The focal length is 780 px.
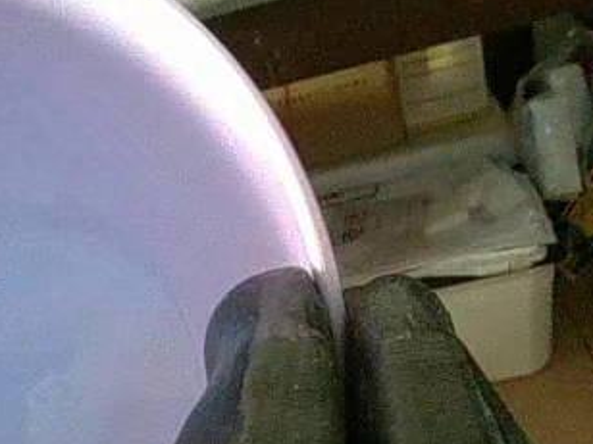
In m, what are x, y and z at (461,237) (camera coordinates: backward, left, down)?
(-1.034, -0.213, 0.022)

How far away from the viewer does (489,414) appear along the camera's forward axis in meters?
0.07

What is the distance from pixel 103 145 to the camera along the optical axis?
0.403 ft

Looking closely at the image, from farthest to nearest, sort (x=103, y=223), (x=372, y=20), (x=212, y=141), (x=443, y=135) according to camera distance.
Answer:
(x=443, y=135) > (x=372, y=20) > (x=103, y=223) > (x=212, y=141)

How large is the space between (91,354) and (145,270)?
2.0cm

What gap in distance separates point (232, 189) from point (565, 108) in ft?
3.52

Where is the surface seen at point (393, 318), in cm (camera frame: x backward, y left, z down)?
(-8.2, -1.0, 1.0)

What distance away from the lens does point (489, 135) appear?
1.18 metres

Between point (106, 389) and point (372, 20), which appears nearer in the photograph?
point (106, 389)

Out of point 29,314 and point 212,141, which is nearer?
point 212,141

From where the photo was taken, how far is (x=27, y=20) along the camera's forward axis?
0.11 m

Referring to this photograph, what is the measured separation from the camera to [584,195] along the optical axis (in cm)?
112.1

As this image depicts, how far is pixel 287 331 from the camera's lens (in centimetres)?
7.6

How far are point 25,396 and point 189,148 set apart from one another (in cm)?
6.2

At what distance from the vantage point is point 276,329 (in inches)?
3.02

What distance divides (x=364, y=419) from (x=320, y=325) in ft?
0.04

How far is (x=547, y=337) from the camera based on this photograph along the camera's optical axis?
3.683 ft

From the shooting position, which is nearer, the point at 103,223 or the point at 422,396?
the point at 422,396

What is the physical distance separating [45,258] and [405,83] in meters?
1.08

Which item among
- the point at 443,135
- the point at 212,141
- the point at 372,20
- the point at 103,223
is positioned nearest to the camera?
the point at 212,141

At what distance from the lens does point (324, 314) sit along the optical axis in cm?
8.6

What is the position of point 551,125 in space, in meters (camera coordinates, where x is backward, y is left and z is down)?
(-1.099, -0.348, -0.130)

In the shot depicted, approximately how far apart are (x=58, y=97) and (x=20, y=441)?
6.3cm
